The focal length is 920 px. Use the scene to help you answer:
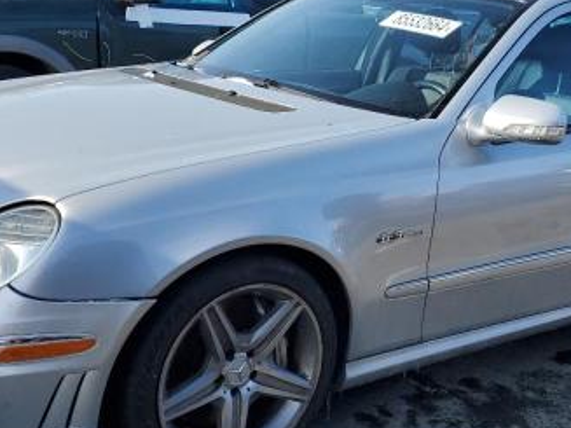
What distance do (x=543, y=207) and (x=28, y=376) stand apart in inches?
77.4

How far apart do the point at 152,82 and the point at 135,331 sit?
55.8 inches

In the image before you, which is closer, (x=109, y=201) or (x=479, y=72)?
(x=109, y=201)

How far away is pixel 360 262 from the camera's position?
9.62 ft

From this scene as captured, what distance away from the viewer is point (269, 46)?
159 inches

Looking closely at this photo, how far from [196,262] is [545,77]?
1.78 m

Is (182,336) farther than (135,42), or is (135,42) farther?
(135,42)

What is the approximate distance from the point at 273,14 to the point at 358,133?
5.00 feet

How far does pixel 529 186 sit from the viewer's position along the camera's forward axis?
11.0ft

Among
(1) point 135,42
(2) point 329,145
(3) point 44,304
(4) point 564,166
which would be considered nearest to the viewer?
(3) point 44,304

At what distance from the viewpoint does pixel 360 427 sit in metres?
3.32

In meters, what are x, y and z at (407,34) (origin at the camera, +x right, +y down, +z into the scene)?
(0.49, -0.72, 3.69)

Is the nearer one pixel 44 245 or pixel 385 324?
pixel 44 245

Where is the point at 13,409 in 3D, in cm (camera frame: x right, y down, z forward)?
(-72, 52, 246)

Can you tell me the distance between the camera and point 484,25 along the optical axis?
358 centimetres

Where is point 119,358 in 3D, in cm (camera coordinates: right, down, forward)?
(-46, 41, 258)

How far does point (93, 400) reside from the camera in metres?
2.53

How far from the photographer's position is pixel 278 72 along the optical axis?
12.4 feet

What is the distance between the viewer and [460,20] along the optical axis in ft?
12.0

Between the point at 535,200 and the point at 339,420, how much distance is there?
43.1 inches

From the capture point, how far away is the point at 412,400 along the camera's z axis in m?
3.56

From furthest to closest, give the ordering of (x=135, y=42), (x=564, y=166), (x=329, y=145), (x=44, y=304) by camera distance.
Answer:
(x=135, y=42), (x=564, y=166), (x=329, y=145), (x=44, y=304)

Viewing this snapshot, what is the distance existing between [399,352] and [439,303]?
22cm
